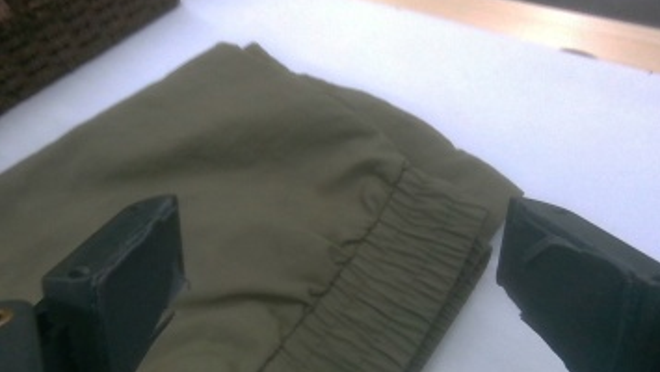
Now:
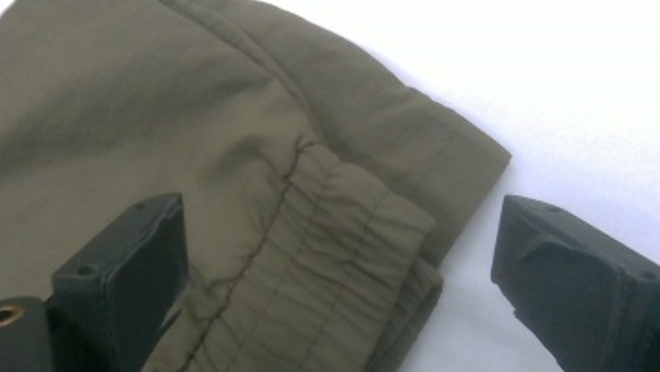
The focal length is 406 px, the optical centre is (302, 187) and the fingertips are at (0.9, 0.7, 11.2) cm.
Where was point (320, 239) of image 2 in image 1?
[419, 218]
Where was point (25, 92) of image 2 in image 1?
[192, 122]
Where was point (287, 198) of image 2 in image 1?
[394, 196]
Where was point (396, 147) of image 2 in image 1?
[456, 179]
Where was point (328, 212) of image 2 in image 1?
[425, 202]
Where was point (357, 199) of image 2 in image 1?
[445, 193]
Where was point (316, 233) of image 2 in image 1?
[416, 215]
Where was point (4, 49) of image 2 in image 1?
[172, 95]
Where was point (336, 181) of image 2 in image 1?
[430, 185]
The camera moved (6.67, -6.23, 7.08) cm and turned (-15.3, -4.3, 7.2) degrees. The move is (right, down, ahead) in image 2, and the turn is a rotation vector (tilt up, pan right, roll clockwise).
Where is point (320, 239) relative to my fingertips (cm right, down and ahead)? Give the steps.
Match in image 1: (419, 218)
Lens distortion: small
Corrected for the turn = (419, 218) rotated by (15.3, 4.3, -7.2) degrees = (452, 90)
Shift in y = 90 - 239 = -149 px
Pixels from centre = 90 - 187 = -97 px
Depth = (focal length × move down - pixels from centre × move ahead) / shift = (406 × (-6.23) - (-97) × 7.08) / (-149) = (-2529.38 - (-686.76)) / (-149) = -1842.62 / (-149) = 12.4 cm
Right of the camera = (x - centre x) × depth / focal length = (320 - 302) × 12.4 / 406 = 0.5 cm
Down from the camera = (y - centre y) × depth / focal length = (239 - 187) × 12.4 / 406 = 1.6 cm
Offset = (right, down, depth) - fingertips = (0.5, 1.6, 12.4) - (0.9, 0.7, 11.2) = (-0.4, 0.9, 1.2) cm
Between the fingers? maybe
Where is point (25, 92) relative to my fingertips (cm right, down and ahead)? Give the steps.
Match in image 1: (192, 122)
Lens distortion: small
Corrected for the turn = (192, 122) rotated by (15.3, 4.3, -7.2) degrees = (202, 19)
Shift in x = 202 - 25 = 177 px
Pixels from centre = 202 - 302 = -100 px
Depth = (focal length × move right - pixels from centre × move ahead) / shift = (406 × 6.67 - (-100) × 7.08) / 177 = (2708.02 - (-708)) / 177 = 3416.02 / 177 = 19.3 cm
Right of the camera ≈ -13.3 cm
Down from the camera ≈ -4.6 cm
Offset = (right, down, depth) - fingertips = (-13.3, -4.6, 19.3) - (0.9, 0.7, 11.2) = (-14.2, -5.3, 8.1) cm
Between the fingers? no
